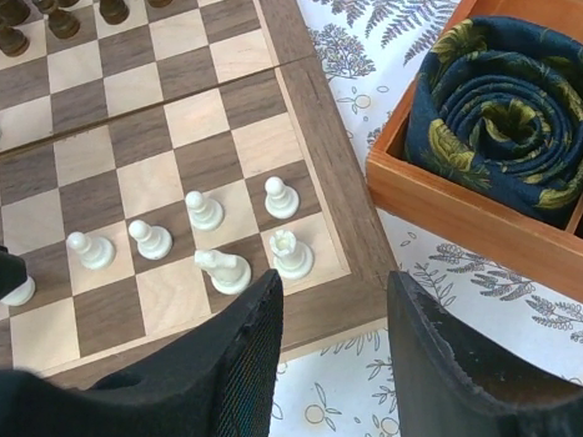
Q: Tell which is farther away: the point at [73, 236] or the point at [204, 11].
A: The point at [204, 11].
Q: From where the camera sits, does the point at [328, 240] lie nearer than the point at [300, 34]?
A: Yep.
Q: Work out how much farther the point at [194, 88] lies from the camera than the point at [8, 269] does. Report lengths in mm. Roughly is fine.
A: 57 mm.
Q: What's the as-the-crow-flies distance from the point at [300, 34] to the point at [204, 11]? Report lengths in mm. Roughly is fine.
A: 61 mm.
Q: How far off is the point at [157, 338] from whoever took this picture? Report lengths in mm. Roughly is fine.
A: 244 mm.
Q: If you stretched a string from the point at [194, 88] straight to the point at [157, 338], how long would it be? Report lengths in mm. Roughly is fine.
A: 133 mm.
